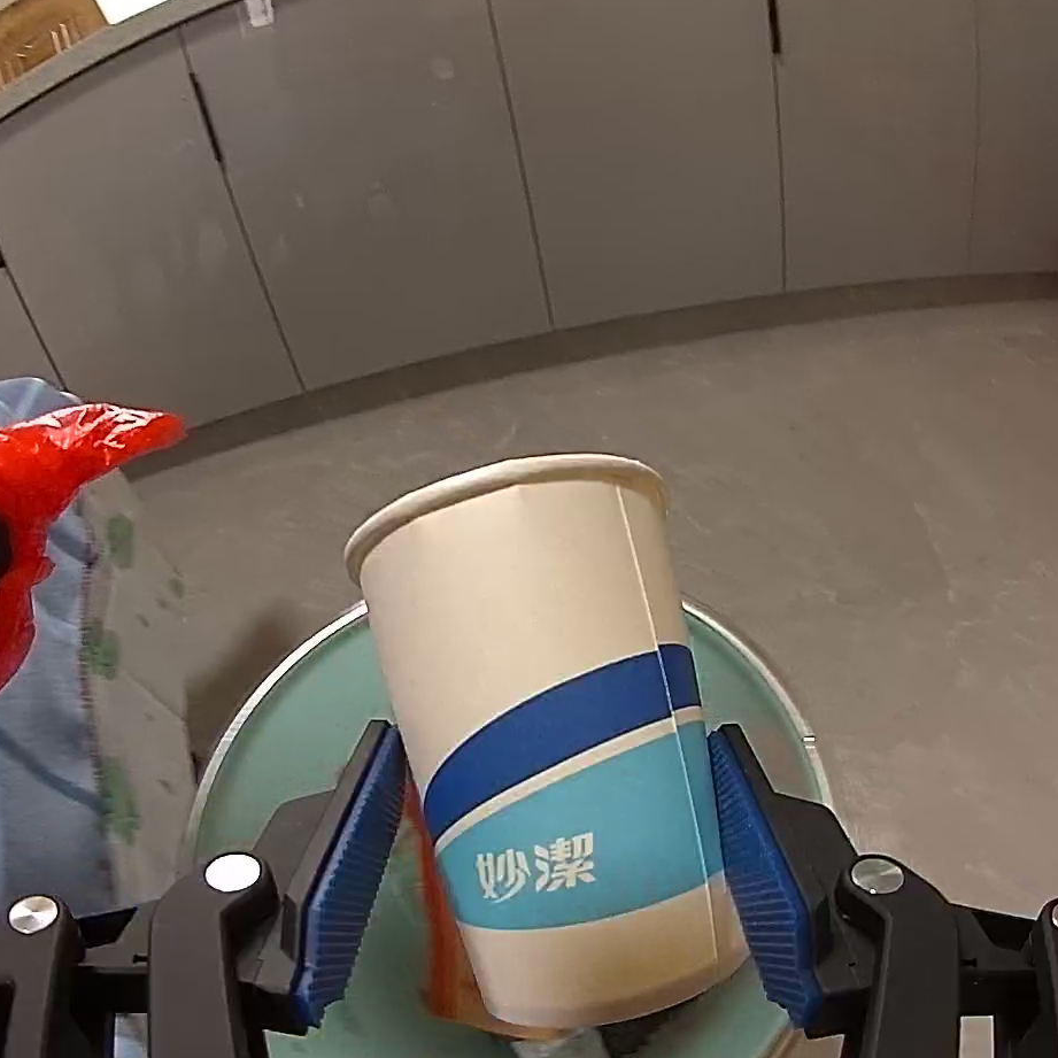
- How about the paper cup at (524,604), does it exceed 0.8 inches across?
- Yes.
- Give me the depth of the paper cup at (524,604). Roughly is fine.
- 4 inches.
